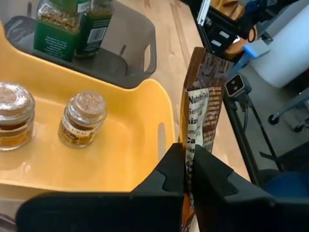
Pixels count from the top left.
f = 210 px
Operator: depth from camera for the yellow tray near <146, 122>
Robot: I'd estimate 0.261 m.
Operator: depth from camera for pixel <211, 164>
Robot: I'd estimate 0.078 m.
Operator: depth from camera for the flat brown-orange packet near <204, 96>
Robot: I'd estimate 0.098 m.
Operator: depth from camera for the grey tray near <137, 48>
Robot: I'd estimate 0.350 m.
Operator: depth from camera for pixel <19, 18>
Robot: I'd estimate 0.307 m.
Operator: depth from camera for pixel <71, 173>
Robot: I'd estimate 0.218 m.
